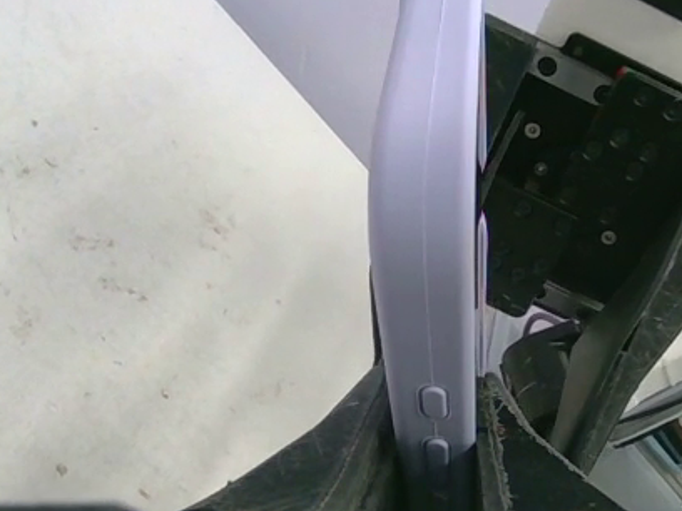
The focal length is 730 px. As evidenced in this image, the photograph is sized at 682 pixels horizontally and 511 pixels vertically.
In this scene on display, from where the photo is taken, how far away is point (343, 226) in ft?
2.206

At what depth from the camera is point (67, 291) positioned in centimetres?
42.2

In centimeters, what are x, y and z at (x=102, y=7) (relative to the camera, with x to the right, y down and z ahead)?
(-17.7, -18.8, 59.8)

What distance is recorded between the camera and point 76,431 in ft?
1.235

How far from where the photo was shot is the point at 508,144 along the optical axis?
22.4cm

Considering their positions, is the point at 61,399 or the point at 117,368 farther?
the point at 117,368

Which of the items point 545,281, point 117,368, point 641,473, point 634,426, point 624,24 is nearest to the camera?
point 624,24

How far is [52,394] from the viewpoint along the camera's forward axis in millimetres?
380

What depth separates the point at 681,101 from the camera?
0.204 metres

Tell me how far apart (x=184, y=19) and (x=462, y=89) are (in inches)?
25.06

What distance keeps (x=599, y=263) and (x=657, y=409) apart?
588 millimetres

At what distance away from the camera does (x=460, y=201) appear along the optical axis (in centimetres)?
7.9

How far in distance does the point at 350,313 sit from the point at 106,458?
26.2cm

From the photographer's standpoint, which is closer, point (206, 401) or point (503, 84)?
point (503, 84)

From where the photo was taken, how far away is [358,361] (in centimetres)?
57.2

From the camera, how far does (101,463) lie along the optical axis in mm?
376

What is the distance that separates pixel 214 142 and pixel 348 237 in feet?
0.471

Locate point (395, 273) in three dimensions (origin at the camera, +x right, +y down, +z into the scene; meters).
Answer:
(0.006, 0.002, 0.083)

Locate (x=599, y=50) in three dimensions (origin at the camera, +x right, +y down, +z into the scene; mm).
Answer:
(79, -63, 215)

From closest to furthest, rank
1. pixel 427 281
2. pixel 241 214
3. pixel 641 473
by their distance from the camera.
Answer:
pixel 427 281
pixel 241 214
pixel 641 473

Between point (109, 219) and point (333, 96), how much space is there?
377mm

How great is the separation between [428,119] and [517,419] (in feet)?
0.167

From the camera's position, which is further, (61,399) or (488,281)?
(61,399)
